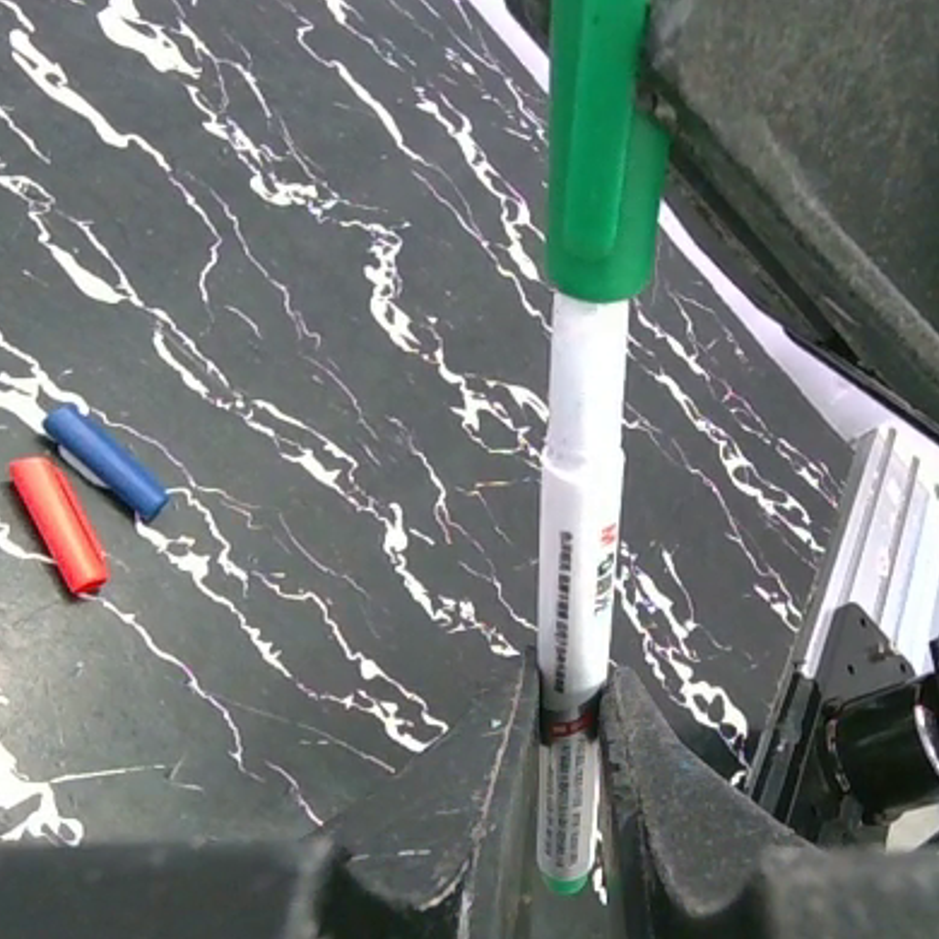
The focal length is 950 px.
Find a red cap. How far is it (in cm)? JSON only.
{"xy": [44, 489], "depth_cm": 27.6}
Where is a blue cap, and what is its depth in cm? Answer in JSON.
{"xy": [75, 432], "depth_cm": 28.9}
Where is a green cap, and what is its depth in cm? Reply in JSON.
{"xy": [605, 143], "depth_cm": 8.2}
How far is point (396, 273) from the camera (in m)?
0.42
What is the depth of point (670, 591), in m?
0.46
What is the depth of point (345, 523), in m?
0.35
